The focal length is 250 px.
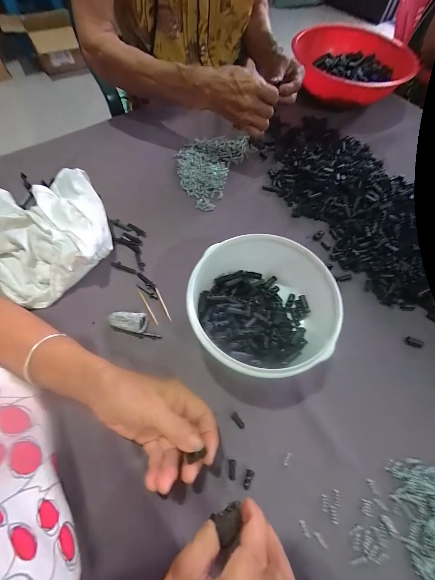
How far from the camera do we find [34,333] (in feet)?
0.89

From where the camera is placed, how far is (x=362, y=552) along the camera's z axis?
23.2 centimetres

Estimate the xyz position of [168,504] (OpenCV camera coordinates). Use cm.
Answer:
(-4.9, 21.3, 24.5)

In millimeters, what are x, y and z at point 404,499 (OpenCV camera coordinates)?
(189, 212, 250)

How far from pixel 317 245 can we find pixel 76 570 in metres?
0.44

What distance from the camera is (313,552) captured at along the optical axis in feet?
0.76

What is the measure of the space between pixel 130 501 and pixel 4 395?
15.8cm

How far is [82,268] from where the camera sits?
33.6cm

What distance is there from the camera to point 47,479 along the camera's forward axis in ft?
0.71

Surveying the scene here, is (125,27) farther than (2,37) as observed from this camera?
No

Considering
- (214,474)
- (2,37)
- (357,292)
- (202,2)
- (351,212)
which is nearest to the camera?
(214,474)

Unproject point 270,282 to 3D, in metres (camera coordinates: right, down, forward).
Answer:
(0.075, -0.010, 0.347)

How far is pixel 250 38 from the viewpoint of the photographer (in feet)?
1.75

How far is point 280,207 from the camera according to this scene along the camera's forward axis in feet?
1.37

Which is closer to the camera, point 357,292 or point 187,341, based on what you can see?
point 187,341

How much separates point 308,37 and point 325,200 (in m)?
0.39

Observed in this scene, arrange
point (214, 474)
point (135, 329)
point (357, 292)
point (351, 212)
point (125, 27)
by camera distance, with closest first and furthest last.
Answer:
point (214, 474), point (135, 329), point (357, 292), point (351, 212), point (125, 27)

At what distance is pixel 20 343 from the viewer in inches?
10.36

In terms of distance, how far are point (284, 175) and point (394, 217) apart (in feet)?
0.61

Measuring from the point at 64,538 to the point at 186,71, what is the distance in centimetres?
56.5

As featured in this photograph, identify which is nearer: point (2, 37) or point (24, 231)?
point (24, 231)

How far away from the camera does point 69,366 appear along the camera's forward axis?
0.25 metres

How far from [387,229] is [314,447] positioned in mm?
317
